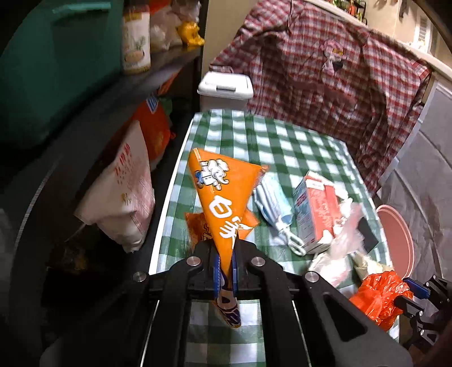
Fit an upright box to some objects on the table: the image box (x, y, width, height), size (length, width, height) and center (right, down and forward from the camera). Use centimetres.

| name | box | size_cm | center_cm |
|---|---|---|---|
| blue face mask | [253, 173, 53, 83] | [14.2, 4.6, 3.1] | [8.0, 4.7, 25.4] |

